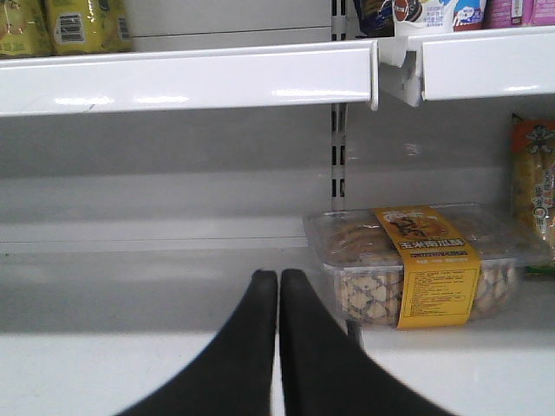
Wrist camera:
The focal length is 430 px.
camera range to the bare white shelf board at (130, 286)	587 millimeters
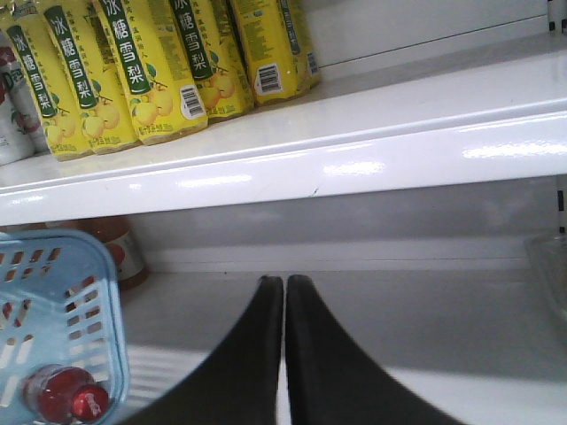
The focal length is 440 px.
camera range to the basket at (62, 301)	568 millimeters
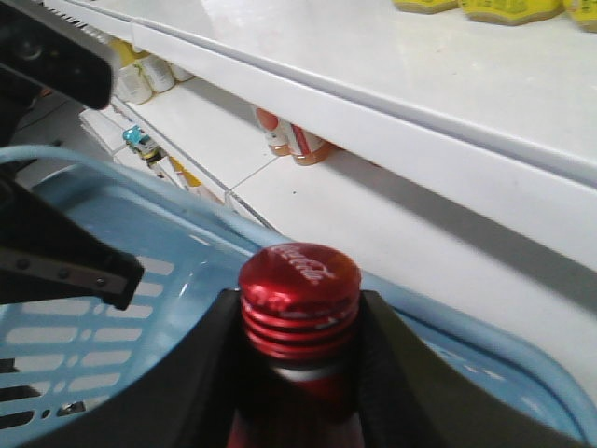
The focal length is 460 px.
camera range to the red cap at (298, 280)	98 millimeters
